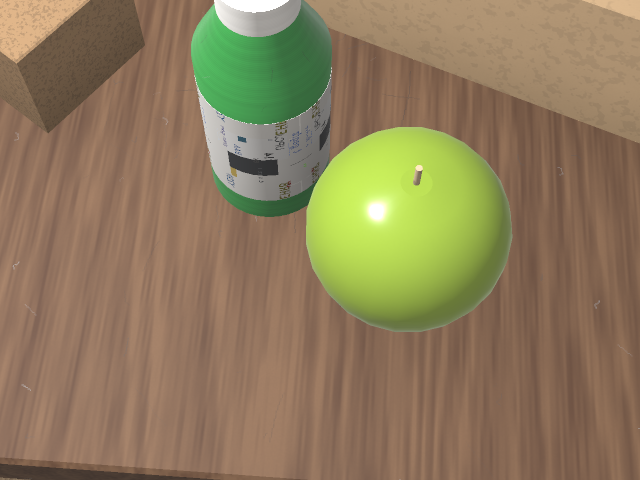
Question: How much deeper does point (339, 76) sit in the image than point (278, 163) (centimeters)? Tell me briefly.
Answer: 7.3 cm more distance.

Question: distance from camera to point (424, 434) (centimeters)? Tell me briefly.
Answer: 38.9 cm or so.

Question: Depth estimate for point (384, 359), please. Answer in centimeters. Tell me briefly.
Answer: Somewhere near 40.3 cm.

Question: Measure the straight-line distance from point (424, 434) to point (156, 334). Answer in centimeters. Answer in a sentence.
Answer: It's about 11.6 cm.

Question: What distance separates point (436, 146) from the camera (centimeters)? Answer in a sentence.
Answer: I'd estimate 36.5 cm.

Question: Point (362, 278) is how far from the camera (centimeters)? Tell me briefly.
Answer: Around 35.8 cm.

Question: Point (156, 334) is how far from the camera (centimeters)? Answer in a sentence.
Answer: It's about 40.7 cm away.

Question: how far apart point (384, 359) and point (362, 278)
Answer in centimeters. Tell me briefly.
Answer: roughly 5.8 cm

